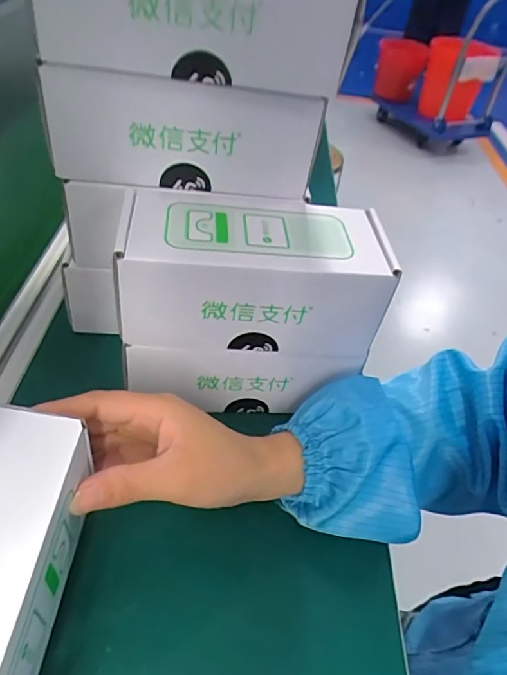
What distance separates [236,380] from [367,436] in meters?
0.114

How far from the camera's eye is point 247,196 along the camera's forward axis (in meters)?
0.365

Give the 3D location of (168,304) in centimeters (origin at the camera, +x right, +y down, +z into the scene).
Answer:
(-5.6, -2.2, 32.4)

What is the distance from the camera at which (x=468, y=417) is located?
0.371m

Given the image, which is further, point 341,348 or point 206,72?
point 341,348

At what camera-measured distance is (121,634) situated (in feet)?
0.944

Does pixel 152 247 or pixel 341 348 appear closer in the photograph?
pixel 152 247

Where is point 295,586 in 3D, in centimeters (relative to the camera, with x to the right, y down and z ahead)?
(2.8, 16.3, 32.2)

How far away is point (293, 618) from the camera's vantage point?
310 millimetres

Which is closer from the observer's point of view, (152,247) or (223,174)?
(152,247)

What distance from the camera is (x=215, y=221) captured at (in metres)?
0.336

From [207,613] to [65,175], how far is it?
0.306 metres

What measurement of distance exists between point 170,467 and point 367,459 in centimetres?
12.7

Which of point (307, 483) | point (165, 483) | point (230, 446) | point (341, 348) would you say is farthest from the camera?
point (341, 348)

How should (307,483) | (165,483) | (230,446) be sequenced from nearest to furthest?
(165,483) → (230,446) → (307,483)

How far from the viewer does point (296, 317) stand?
34.2 cm

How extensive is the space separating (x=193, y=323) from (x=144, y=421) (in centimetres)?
8.2

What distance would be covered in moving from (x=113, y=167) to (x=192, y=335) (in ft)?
0.422

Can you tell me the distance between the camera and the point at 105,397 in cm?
27.9

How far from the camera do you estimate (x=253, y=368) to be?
0.376 meters

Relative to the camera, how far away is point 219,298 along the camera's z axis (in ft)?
1.065

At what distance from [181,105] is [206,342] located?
0.518 ft

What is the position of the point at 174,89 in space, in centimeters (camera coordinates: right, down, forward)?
(-5.0, -15.6, 30.8)
